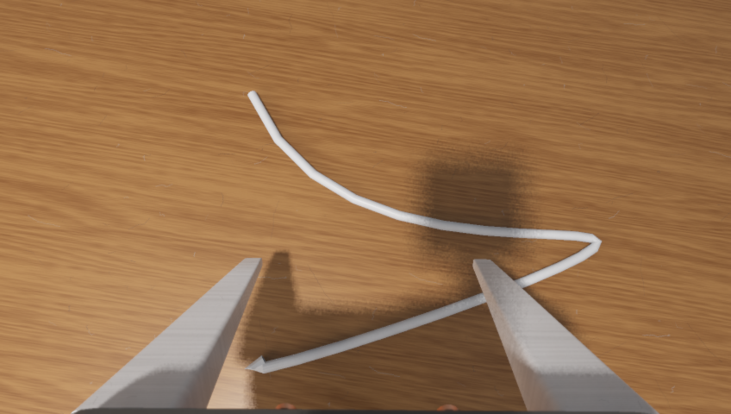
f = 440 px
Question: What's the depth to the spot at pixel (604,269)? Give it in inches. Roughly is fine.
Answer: 9

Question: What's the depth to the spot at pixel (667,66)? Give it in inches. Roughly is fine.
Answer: 11

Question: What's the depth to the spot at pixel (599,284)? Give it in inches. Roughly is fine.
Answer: 9

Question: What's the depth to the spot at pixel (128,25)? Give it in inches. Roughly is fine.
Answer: 10

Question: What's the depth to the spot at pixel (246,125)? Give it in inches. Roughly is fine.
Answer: 9

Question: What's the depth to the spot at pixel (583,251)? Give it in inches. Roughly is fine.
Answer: 9

